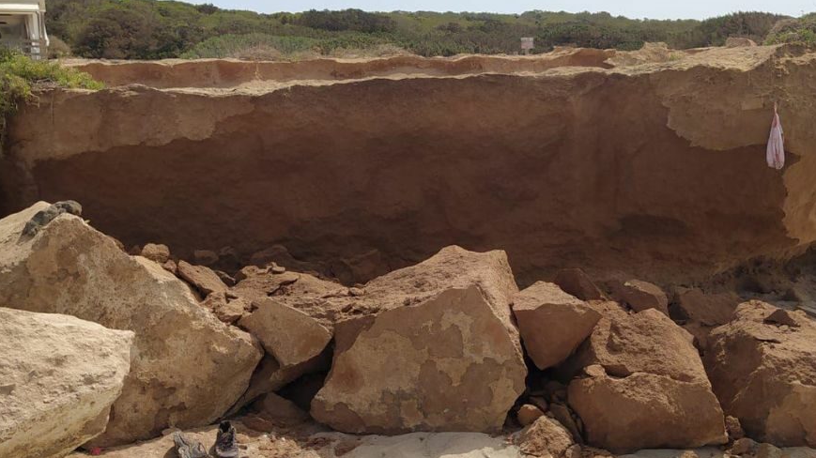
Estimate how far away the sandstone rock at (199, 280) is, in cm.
468.4
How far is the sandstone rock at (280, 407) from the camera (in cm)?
441.8
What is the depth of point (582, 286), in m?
4.87
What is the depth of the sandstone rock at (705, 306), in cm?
520.7
